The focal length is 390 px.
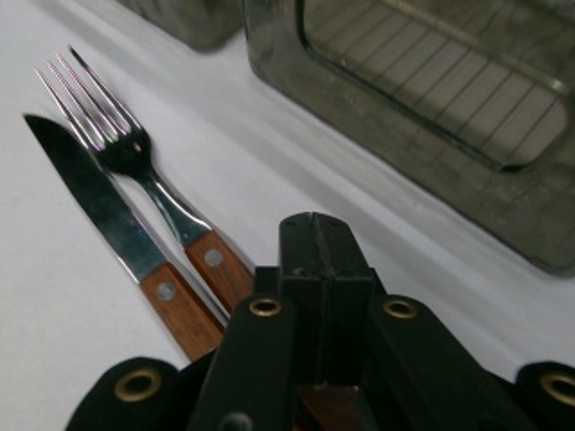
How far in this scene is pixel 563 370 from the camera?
59 mm

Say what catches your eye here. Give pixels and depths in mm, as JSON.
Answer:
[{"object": "fork", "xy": [151, 184], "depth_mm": 150}]

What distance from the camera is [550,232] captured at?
0.386ft

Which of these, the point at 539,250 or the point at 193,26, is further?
the point at 193,26

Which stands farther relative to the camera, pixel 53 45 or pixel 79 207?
pixel 53 45

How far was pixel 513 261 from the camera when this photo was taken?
0.442 ft

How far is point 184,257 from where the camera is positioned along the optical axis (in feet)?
0.452

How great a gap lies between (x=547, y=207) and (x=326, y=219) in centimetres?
6.5

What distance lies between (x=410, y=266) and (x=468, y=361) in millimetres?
79

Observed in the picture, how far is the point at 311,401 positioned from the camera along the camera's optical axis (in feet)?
0.294

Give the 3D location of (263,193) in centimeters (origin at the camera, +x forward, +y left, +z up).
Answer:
(15.0, 0.9, 0.9)

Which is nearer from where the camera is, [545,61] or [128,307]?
[545,61]

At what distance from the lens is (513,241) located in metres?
0.132

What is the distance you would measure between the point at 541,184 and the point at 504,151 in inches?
0.51

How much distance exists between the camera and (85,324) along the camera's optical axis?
12.8 cm

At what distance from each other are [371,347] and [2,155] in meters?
0.173

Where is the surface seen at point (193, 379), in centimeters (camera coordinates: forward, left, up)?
(6.1, 1.5, -2.6)

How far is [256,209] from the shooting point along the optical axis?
147 millimetres
